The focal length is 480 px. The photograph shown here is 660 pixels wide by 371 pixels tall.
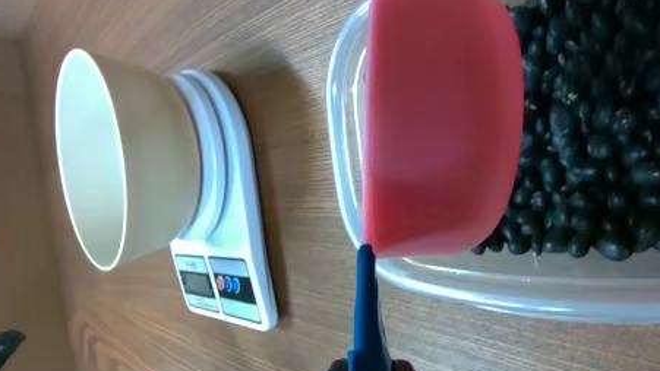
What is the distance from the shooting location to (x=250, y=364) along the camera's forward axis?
0.438m

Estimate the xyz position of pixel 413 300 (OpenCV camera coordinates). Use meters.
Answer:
(0.050, 0.068, 0.275)

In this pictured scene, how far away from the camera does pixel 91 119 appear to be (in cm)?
44.1

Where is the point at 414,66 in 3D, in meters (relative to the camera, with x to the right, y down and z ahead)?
(0.020, -0.028, 0.112)

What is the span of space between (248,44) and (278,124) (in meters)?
0.071

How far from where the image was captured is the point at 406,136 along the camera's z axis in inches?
4.40

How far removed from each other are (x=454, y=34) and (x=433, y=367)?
213mm

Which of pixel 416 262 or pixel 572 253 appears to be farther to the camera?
pixel 416 262

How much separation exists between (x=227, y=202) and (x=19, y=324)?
0.861 meters

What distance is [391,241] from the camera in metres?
0.116

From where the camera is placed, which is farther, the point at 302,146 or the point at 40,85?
the point at 40,85

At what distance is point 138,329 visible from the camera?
675 millimetres

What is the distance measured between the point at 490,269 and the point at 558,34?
0.084 m

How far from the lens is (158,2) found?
0.493 meters

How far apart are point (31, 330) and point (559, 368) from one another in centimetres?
109.0

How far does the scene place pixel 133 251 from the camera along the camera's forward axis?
1.158ft

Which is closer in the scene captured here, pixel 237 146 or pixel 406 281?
pixel 406 281

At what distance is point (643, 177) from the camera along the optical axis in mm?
140

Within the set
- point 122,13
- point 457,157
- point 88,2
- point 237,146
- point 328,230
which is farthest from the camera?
point 88,2

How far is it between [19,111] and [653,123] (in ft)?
3.768

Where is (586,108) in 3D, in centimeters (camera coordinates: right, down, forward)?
(9.0, -2.7, 15.9)

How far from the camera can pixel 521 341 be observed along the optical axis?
0.223 meters

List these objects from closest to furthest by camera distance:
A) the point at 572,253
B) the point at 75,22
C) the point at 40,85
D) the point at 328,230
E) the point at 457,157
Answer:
the point at 457,157 < the point at 572,253 < the point at 328,230 < the point at 75,22 < the point at 40,85
